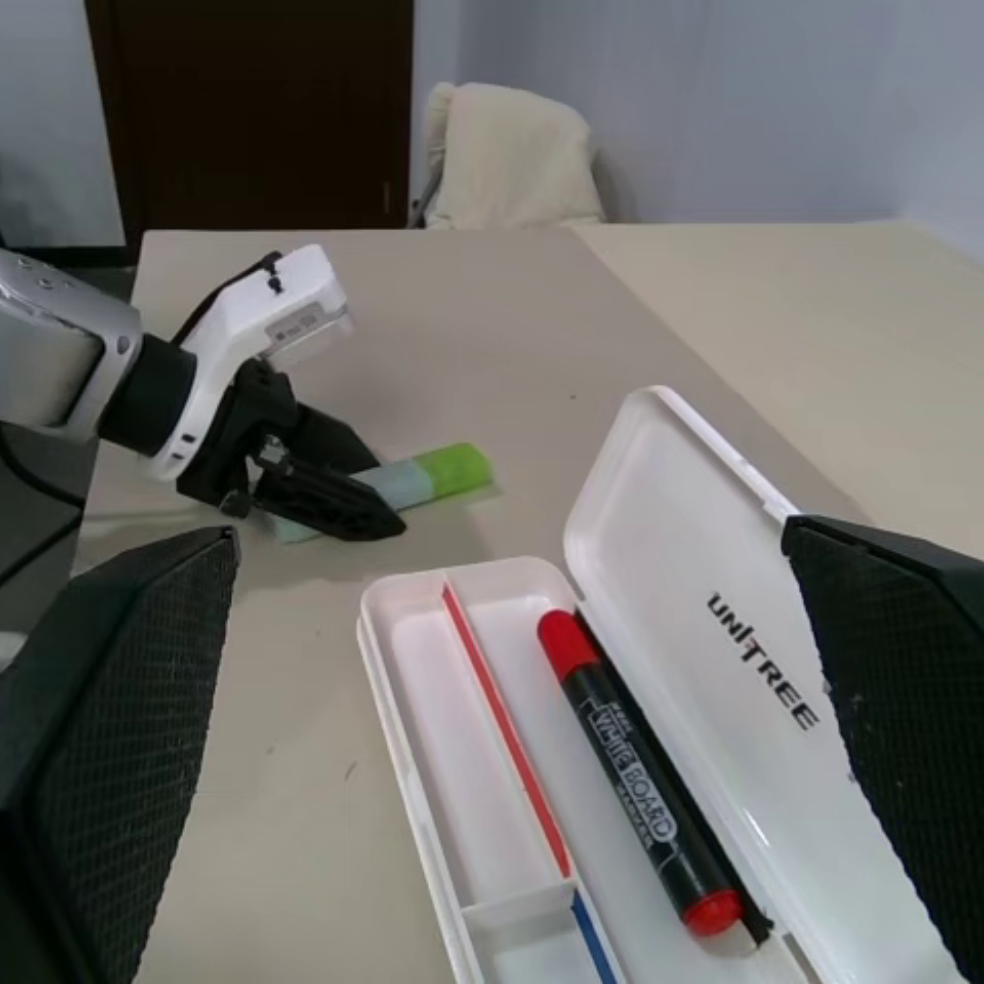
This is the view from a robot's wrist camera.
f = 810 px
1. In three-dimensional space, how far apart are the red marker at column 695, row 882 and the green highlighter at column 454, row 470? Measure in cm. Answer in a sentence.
A string stretched from the red marker at column 695, row 882 to the green highlighter at column 454, row 470 would measure 22.6 centimetres.
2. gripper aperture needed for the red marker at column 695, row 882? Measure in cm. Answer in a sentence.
To grasp the red marker at column 695, row 882, the gripper must open about 1.7 centimetres.
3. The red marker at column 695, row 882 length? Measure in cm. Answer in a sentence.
The length of the red marker at column 695, row 882 is about 12.4 centimetres.
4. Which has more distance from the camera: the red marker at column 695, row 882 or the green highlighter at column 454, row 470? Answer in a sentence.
Between the green highlighter at column 454, row 470 and the red marker at column 695, row 882, the one lying at greater depth is the green highlighter.
